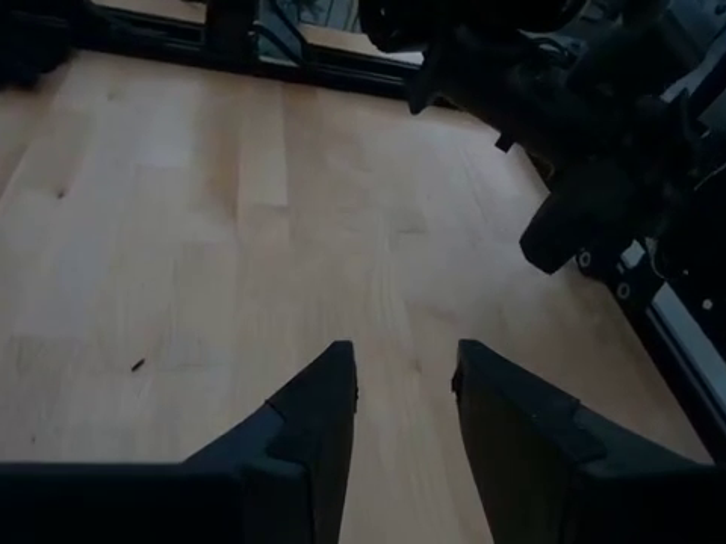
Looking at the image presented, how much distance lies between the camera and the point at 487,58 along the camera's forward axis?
29.3cm

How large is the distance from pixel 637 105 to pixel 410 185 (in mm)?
248

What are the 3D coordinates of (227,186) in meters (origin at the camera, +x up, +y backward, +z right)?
(0.075, -0.429, -0.119)

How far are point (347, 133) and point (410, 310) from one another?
246mm

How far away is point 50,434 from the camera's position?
0.839ft

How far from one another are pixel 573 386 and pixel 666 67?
0.227 metres

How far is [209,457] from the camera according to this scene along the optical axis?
5.9 cm

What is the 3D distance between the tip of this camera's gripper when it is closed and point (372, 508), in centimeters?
19.9

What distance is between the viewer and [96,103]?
462 mm

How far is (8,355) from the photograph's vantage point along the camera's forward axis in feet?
0.911

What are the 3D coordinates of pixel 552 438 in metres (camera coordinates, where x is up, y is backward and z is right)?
(-0.022, -0.064, 0.025)

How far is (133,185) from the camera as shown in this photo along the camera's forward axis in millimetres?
400

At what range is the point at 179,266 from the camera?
35.5cm

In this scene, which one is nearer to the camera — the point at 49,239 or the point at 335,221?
the point at 49,239

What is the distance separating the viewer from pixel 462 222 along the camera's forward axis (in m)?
0.480

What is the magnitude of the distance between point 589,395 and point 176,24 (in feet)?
1.915

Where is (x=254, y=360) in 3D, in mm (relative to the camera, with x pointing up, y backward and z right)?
(-58, -318, -70)

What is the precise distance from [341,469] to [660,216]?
27.7 cm

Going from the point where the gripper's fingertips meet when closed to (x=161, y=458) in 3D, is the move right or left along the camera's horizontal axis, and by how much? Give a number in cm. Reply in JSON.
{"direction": "left", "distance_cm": 11.8}

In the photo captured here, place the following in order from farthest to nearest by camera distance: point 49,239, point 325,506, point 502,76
1. point 49,239
2. point 502,76
3. point 325,506

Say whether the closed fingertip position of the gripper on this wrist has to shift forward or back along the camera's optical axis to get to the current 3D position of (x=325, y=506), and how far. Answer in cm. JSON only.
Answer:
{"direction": "back", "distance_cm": 3.7}

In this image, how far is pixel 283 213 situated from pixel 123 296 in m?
0.150

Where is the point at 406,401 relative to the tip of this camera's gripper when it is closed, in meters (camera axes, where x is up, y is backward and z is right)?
(-0.067, -0.217, 0.020)

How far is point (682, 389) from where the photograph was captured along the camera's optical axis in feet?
1.271

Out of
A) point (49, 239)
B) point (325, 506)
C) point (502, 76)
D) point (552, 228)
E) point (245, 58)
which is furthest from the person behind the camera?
point (245, 58)

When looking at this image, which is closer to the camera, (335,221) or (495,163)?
(335,221)

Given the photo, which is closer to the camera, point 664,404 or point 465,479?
point 465,479
